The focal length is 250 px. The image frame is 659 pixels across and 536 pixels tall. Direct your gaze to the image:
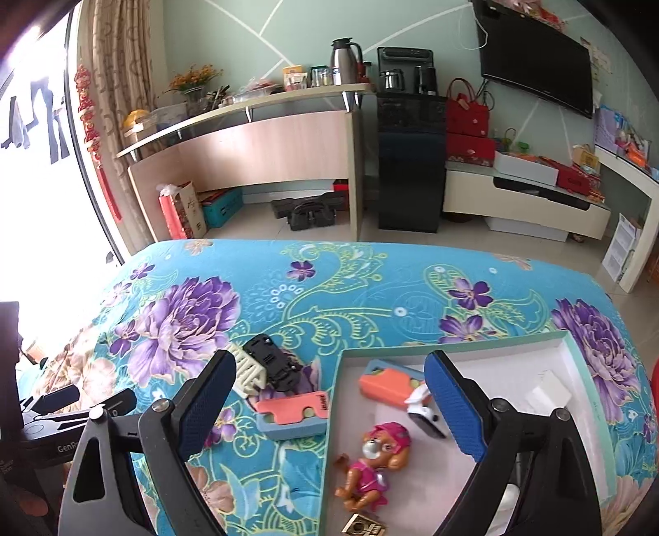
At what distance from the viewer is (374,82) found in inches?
41.03

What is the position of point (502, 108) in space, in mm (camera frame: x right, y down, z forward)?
(1043, -1049, 960)

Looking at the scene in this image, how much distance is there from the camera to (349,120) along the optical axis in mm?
748

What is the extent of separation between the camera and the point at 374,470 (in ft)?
0.499

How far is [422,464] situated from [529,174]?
57.83 inches

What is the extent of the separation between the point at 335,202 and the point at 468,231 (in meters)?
0.760

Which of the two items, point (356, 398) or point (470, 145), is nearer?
point (356, 398)

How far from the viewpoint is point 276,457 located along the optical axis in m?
0.187

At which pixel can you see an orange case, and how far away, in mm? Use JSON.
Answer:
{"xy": [387, 388], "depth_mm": 211}

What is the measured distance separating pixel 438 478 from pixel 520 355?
0.559 ft

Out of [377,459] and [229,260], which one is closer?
[377,459]

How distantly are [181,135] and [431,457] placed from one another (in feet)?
6.587

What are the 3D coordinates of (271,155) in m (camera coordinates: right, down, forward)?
(-0.330, -0.746, 1.309)

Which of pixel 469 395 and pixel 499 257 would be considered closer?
pixel 469 395

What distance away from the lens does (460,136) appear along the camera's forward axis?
3.420ft

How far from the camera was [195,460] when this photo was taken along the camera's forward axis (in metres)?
0.177

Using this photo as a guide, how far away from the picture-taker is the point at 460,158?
112.0 cm

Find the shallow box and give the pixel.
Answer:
(569,342)

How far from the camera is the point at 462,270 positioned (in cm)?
34.1
